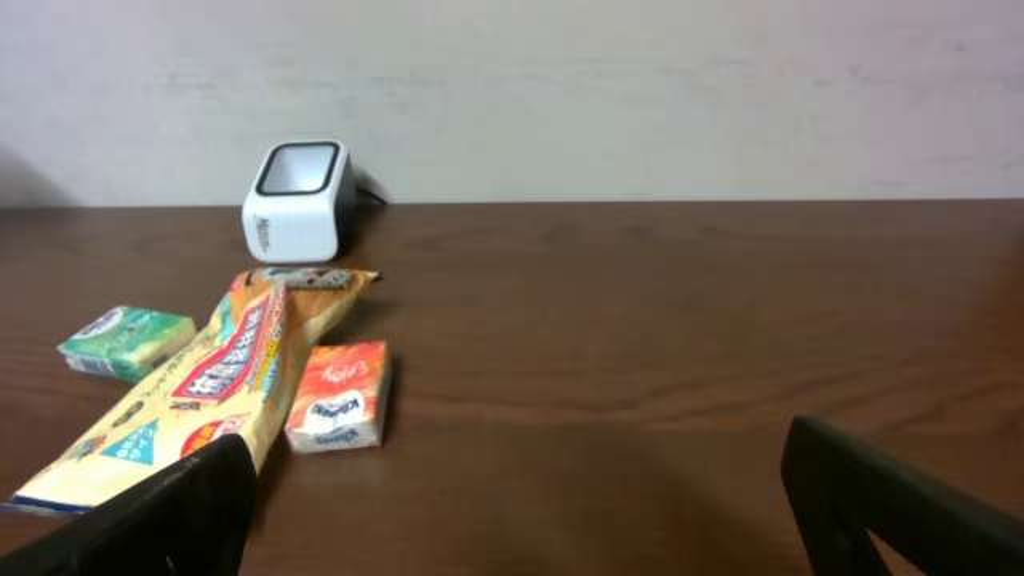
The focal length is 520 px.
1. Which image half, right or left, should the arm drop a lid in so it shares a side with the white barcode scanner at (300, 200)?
left
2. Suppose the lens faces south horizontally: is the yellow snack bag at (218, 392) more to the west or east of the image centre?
east
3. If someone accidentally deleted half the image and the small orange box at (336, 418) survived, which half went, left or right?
right
